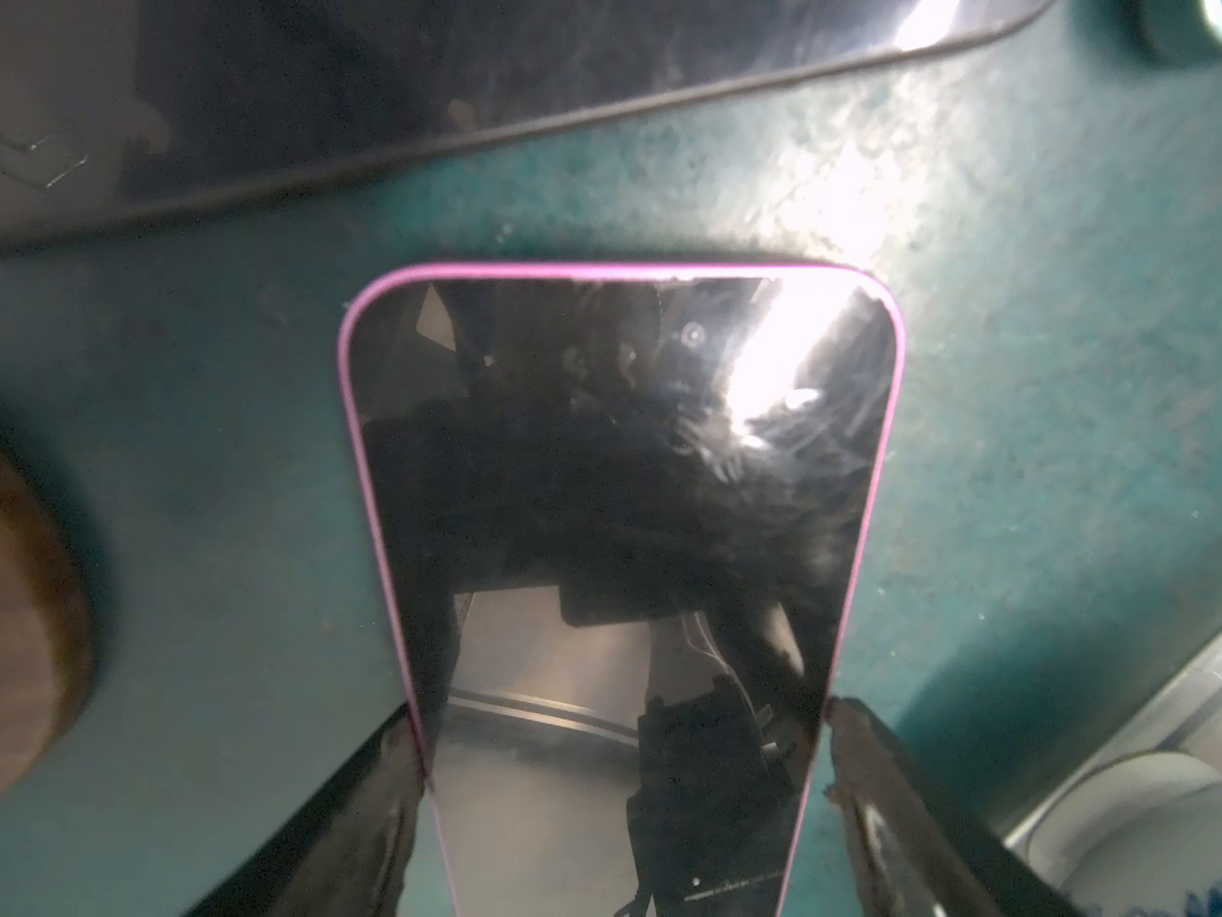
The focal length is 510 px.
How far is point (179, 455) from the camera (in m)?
0.074
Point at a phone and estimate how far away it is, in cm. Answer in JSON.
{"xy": [618, 431], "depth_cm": 6.9}
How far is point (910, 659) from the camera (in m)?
0.104
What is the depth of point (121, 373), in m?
0.069
